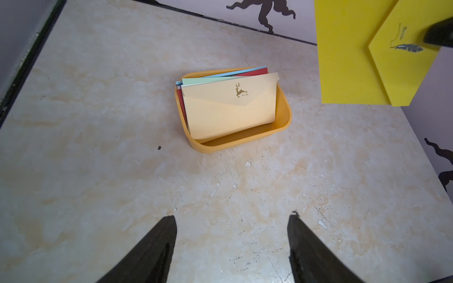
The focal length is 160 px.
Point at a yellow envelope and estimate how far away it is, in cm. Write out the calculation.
Location: (228, 106)
Edges: (229, 80), (236, 131)
Size in the image = √((236 - 229)² + (131 - 80)²) = 51 px
Real size ≈ 10.4 cm
Depth = focal length · real size / size in the image = 160 · 10.4 / 51 = 32.6 cm
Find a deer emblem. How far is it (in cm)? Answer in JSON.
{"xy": [238, 91], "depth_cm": 32.5}
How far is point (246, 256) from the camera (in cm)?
28.9
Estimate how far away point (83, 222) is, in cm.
24.8
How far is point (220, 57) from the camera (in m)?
0.458
